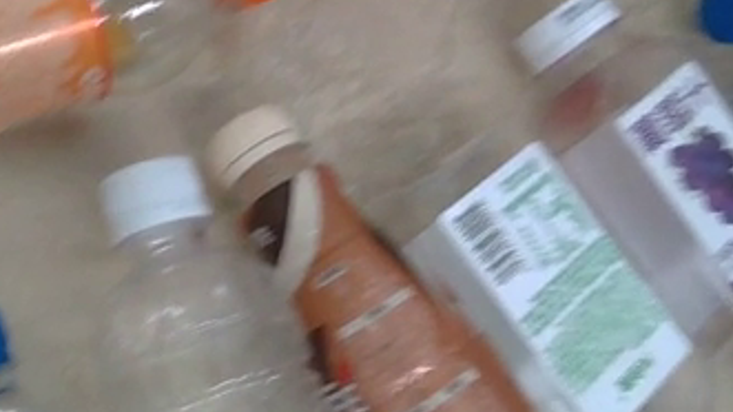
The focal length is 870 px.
Q1. Seen from the camera, is the motion right or left when the hand shifts sideways from where the brown-orange bottle at (404, 379) is to where the white cap at (158, 198) is?
A1. left

Q2. With left and right reversed by mistake, which of the brown-orange bottle at (404, 379) or the white cap at (158, 198) would be picked as 'the one on the right'?
A2. the white cap

Q3. If the image is read out row by row starting from the top, is the white cap at (158, 198) reached after the brown-orange bottle at (404, 379)?
A3. no

Q4. If a loop walks image rows from top to bottom, which of the white cap at (158, 198) or the brown-orange bottle at (404, 379) does it hit first?
A4. the white cap

